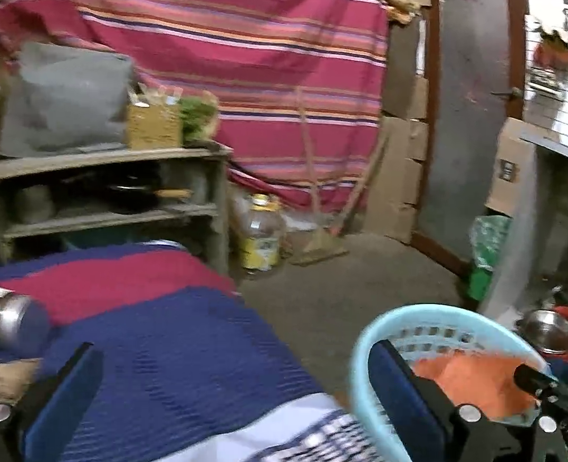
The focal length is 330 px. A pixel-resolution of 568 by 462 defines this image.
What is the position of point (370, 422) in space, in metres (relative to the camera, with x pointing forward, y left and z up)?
(0.196, -0.066, -0.132)

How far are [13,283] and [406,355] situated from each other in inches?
19.04

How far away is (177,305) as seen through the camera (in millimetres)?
307

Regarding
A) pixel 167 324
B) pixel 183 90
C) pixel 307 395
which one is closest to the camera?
pixel 307 395

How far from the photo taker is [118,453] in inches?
6.25

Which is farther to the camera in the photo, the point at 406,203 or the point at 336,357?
the point at 406,203

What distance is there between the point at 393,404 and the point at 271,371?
17.9 centimetres

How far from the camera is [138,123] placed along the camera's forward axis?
0.832 metres

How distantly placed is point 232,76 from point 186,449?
1.332m

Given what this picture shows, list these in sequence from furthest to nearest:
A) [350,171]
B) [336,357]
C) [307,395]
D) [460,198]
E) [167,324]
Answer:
[350,171]
[460,198]
[336,357]
[167,324]
[307,395]

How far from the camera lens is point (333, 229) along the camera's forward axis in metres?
1.704

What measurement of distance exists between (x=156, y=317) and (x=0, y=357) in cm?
16.6

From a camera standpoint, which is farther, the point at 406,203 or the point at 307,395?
the point at 406,203

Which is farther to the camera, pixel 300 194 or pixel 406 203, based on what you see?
pixel 406 203

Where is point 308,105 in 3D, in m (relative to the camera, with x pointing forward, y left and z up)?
(1.487, -0.132, 0.601)

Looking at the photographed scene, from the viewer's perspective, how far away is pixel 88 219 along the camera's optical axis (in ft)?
2.850

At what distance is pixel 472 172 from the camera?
4.656 ft

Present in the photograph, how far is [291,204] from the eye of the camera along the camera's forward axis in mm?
1568

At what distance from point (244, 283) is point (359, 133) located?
0.992 meters

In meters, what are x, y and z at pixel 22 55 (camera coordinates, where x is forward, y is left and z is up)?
(0.648, 0.764, 0.572)

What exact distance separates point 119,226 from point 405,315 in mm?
992

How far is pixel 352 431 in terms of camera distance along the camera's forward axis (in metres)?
0.196

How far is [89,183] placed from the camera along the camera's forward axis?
904 mm
